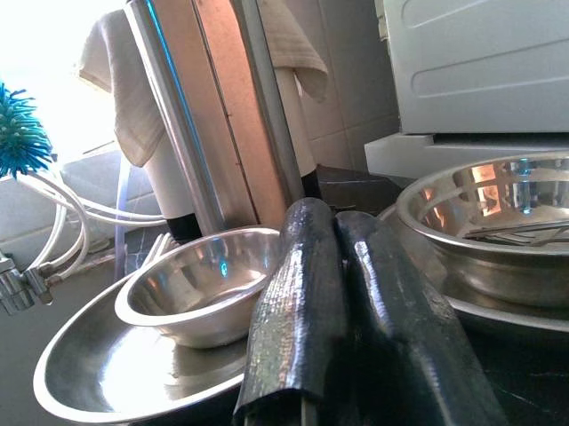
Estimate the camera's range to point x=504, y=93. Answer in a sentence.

Relative to the camera, point x=504, y=93 sits at a depth of 0.366 metres.

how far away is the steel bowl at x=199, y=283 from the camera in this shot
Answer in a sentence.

The steel bowl at x=199, y=283 appears at a camera distance of 0.271 metres.

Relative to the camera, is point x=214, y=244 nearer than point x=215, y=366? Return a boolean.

False

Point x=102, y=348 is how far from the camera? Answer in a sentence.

The depth of point x=102, y=348 is 0.230 metres.

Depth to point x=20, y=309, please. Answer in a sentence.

From the lens, point x=20, y=309 is about 0.347 metres away.

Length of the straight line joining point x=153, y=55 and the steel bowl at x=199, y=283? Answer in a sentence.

The estimated distance from the steel bowl at x=199, y=283 to point x=153, y=55 is 0.189 metres.

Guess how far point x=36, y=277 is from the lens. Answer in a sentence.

In camera coordinates, point x=36, y=277 has a depth of 0.356 metres.

